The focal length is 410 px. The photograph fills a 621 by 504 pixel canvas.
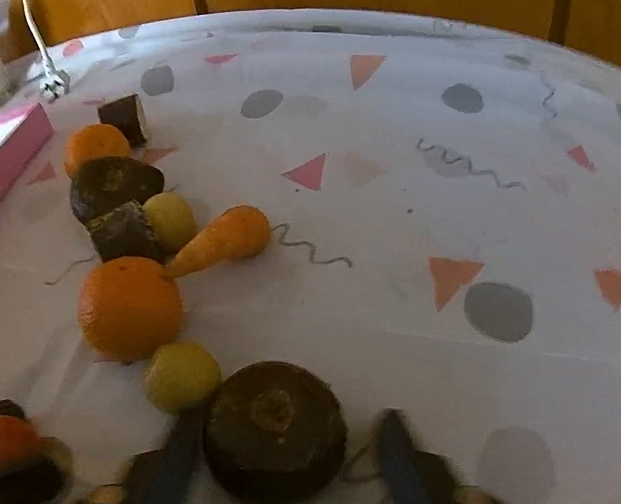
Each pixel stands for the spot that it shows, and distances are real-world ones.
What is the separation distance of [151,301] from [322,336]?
6.2 cm

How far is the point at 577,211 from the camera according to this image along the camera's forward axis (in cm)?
18.9

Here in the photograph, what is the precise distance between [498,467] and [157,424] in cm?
11.5

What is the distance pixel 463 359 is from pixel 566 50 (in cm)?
37.7

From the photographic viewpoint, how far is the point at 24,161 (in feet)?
0.805

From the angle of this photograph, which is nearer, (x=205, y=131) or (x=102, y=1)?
(x=205, y=131)

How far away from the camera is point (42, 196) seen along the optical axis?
22.0 cm

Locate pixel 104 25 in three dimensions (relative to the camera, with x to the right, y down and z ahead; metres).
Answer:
(-0.256, -0.306, 0.417)

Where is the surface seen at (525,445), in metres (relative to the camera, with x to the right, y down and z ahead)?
(0.073, 0.061, 0.110)

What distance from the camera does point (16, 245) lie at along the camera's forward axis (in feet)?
0.620

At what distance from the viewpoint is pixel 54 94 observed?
0.347 m

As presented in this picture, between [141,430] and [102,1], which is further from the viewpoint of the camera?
[102,1]

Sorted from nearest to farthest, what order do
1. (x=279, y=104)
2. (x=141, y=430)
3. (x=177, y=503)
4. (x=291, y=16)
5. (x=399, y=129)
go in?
(x=177, y=503) → (x=141, y=430) → (x=399, y=129) → (x=279, y=104) → (x=291, y=16)

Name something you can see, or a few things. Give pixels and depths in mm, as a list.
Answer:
- cloth (526,218): 185 mm
- carrot (225,239): 155 mm
- dark round fruit (275,453): 96 mm

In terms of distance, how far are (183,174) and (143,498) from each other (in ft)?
0.612

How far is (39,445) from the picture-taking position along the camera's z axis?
0.346 ft

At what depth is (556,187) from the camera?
0.664 ft

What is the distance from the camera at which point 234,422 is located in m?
0.103
